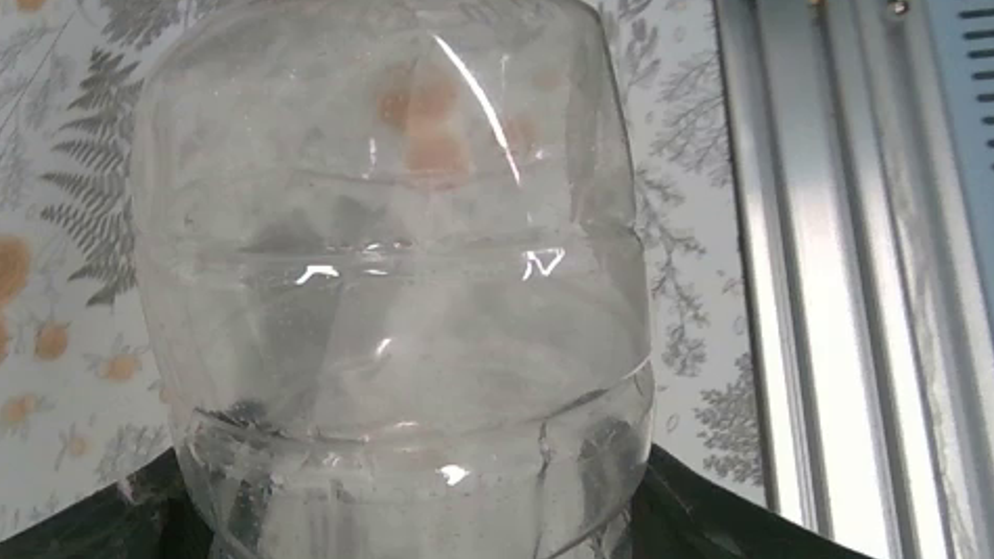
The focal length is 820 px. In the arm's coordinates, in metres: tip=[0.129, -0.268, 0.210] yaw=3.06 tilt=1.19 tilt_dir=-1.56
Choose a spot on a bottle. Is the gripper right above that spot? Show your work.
Bottle: pixel (407, 342)
Where the gripper would land: (425, 425)
Error right in the image ≈ 0.016 m (as if seen from straight overhead; perspective puts the point's pixel left of the landing spot)
Error up in the image ≈ -0.006 m (as if seen from straight overhead; perspective puts the point's pixel above the landing spot)
Image right, in the arm's axes = (cos(yaw), sin(yaw)) = (cos(3.06), sin(3.06)) = (-0.997, 0.082)
Image up, in the arm's axes = (-sin(yaw), cos(yaw)) = (-0.082, -0.997)
Move = error right * image right + error up * image up = 0.016 * (-0.997, 0.082) + (-0.006) * (-0.082, -0.997) = (-0.015, 0.007) m
Goal = tip + move = (0.129, -0.268) + (-0.015, 0.007) = (0.114, -0.261) m
Distance to move = sqrt((-0.015)^2 + 0.007^2) = 0.017 m
Lined up (within 0.02 m)? 0.017 < 0.02, so yes
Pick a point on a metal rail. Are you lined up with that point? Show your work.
Metal rail: pixel (890, 237)
Where the gripper would land: (425, 425)
Error right in the image ≈ 0.153 m
Error up in the image ≈ 0.114 m
Image right, in the arm's axes = (cos(yaw), sin(yaw)) = (cos(3.06), sin(3.06)) = (-0.997, 0.082)
Image up, in the arm's axes = (-sin(yaw), cos(yaw)) = (-0.082, -0.997)
Move = error right * image right + error up * image up = 0.153 * (-0.997, 0.082) + 0.114 * (-0.082, -0.997) = (-0.162, -0.101) m
Goal = tip + move = (0.129, -0.268) + (-0.162, -0.101) = (-0.033, -0.369) m
Distance to move = sqrt((-0.162)^2 + (-0.101)^2) = 0.191 m
Lined up (within 0.02 m)? 0.191 >= 0.02, so no
